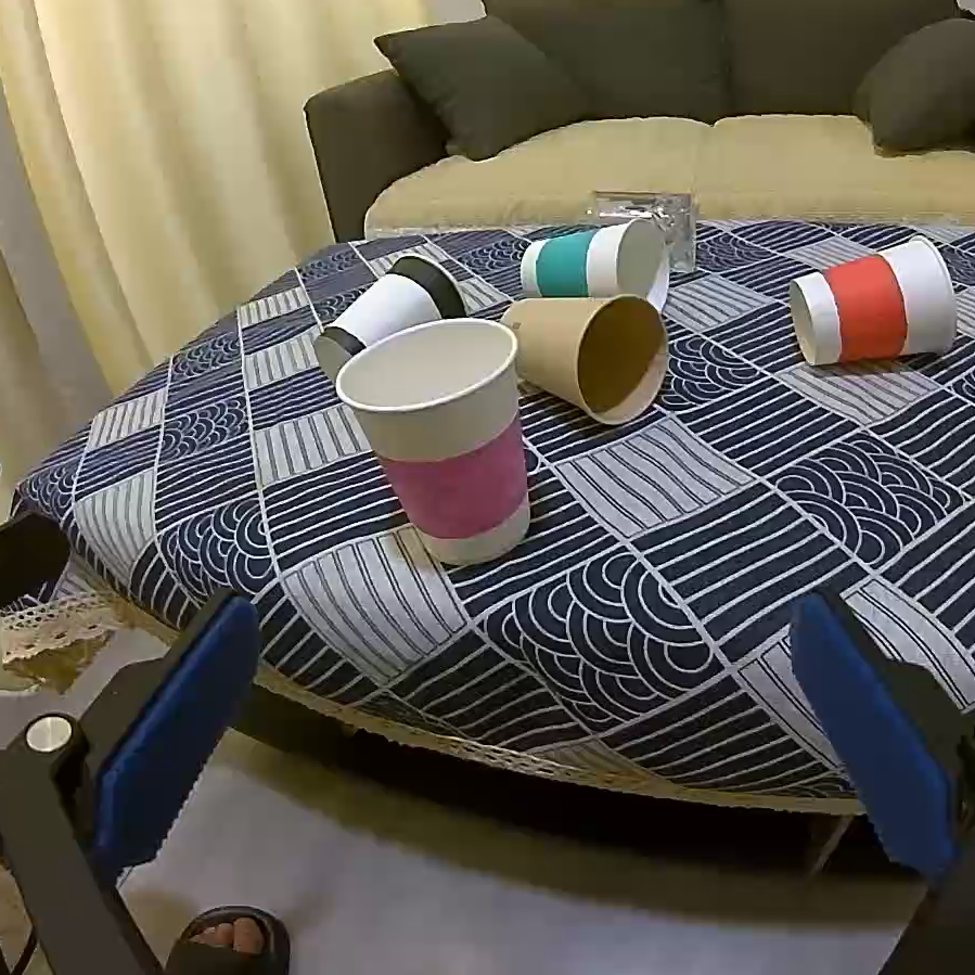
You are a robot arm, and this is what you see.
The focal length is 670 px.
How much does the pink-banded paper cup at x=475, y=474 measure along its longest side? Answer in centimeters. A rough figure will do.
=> 10 centimetres
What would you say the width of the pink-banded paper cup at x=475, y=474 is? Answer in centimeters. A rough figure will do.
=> 6 centimetres
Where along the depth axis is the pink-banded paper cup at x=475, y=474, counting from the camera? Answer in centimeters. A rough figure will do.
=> 26 centimetres
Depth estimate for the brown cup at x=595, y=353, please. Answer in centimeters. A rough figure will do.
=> 37 centimetres
